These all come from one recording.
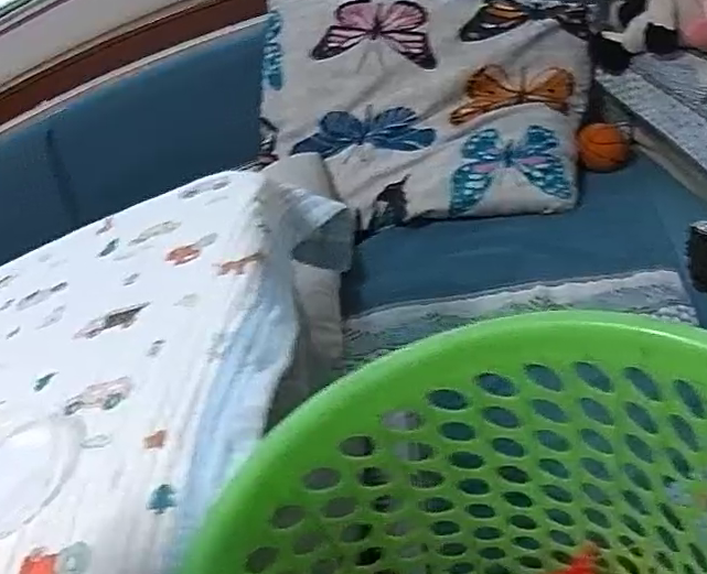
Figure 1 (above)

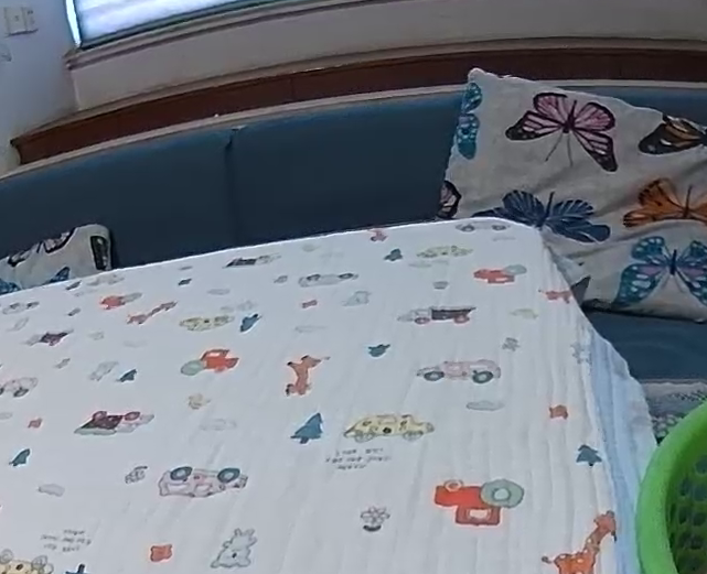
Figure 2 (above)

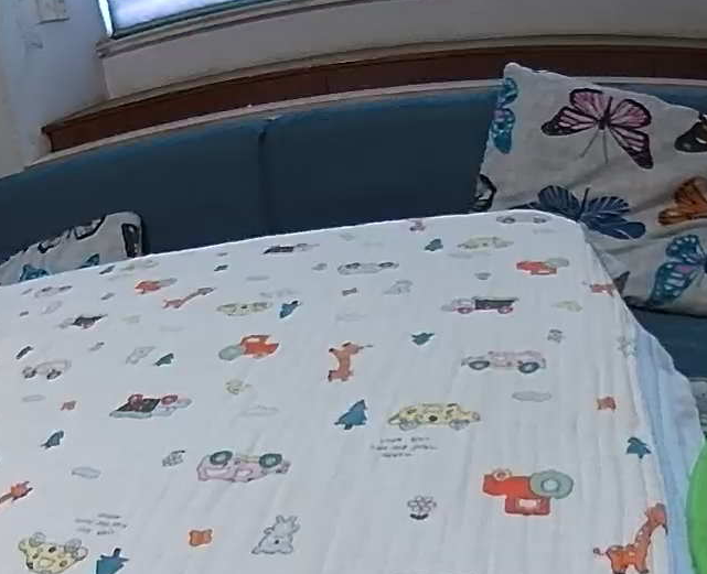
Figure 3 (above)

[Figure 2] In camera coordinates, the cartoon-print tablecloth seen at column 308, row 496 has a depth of 337 mm.
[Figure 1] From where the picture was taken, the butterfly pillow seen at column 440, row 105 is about 1134 mm away.
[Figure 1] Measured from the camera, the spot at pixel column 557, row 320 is 294 mm away.
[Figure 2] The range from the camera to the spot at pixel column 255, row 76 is 1700 mm.
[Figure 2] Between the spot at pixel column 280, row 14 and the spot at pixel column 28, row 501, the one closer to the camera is the spot at pixel column 28, row 501.
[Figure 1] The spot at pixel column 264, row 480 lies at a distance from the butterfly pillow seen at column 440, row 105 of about 966 mm.
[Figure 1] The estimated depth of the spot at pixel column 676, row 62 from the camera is 977 mm.
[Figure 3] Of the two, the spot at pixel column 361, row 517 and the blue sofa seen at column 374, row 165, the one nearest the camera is the spot at pixel column 361, row 517.
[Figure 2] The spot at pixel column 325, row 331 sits 513 mm from the camera.
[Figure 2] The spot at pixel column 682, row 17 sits 1839 mm from the camera.
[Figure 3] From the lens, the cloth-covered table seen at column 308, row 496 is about 329 mm away.
